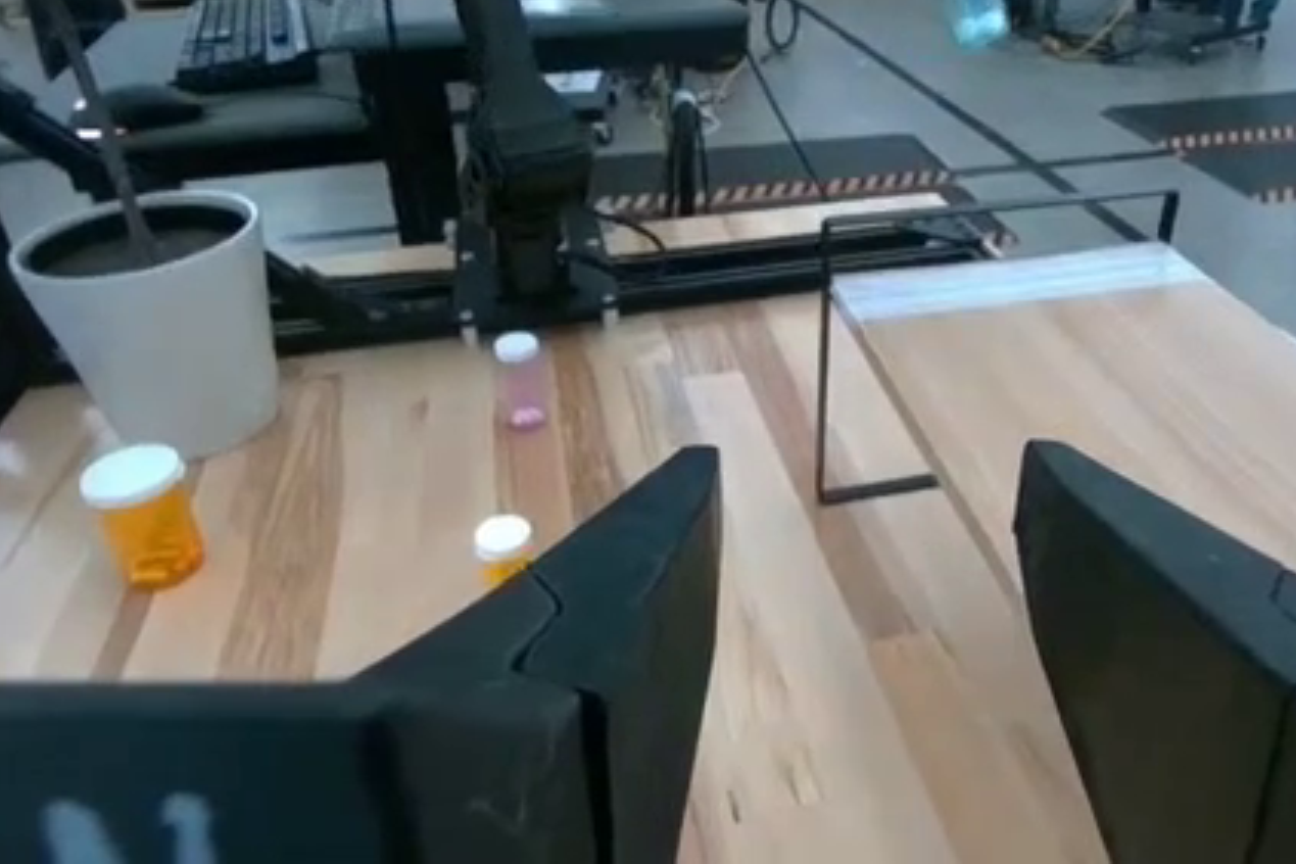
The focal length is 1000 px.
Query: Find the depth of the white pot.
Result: 57.4 cm
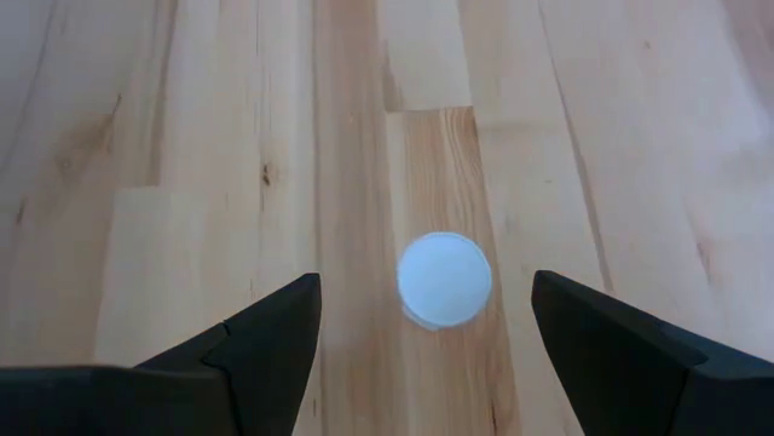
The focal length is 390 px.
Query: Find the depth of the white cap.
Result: 10.8 cm
